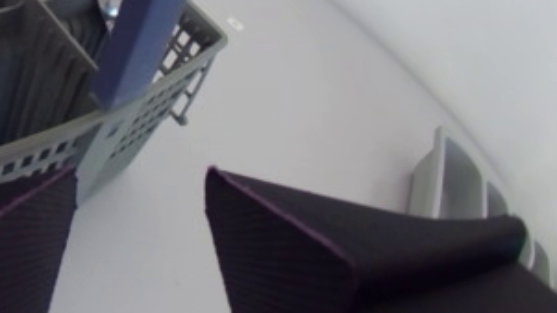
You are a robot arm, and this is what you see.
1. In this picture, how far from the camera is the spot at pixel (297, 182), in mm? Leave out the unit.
352
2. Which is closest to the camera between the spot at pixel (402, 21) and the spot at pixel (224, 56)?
spot at pixel (224, 56)
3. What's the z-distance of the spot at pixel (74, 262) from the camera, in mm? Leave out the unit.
204
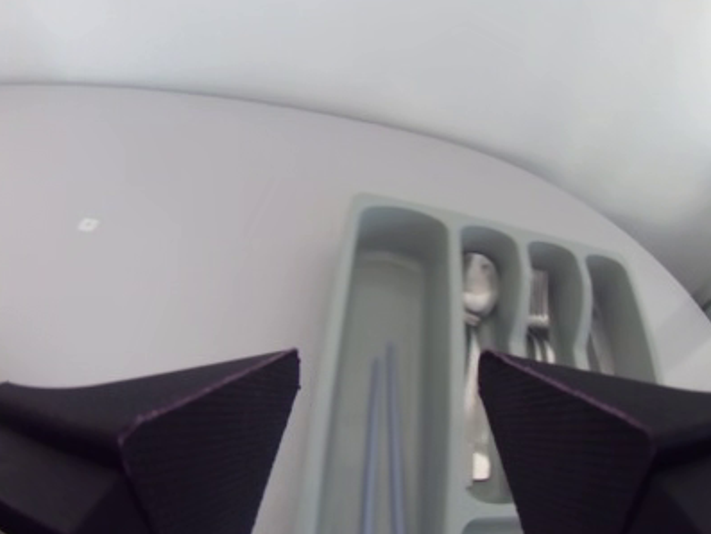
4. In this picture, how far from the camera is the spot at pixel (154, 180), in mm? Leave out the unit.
388
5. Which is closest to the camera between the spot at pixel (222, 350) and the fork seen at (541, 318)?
spot at pixel (222, 350)
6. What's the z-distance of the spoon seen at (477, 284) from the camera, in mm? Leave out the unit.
339
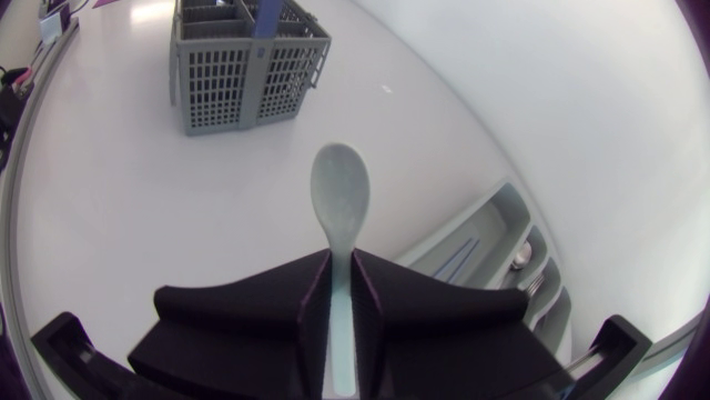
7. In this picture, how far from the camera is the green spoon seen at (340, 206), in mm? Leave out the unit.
96
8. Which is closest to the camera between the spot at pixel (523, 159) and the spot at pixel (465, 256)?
spot at pixel (465, 256)
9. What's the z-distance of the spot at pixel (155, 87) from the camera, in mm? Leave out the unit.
248
